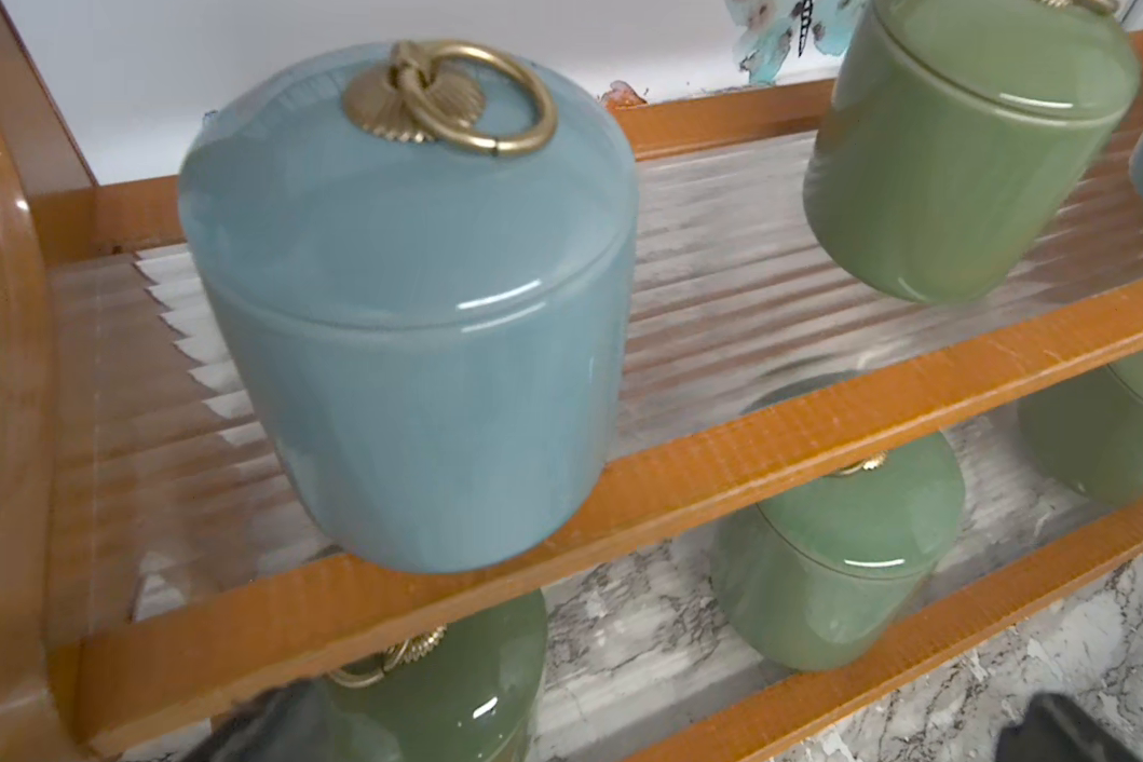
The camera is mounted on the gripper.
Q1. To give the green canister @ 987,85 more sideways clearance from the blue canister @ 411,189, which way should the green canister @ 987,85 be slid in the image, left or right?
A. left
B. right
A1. B

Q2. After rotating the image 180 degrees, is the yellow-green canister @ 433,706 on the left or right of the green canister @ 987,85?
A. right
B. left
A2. A

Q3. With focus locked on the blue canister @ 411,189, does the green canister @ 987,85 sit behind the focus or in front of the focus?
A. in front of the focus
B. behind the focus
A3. B

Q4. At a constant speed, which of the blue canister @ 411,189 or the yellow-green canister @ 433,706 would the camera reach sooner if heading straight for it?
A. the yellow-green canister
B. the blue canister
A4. B

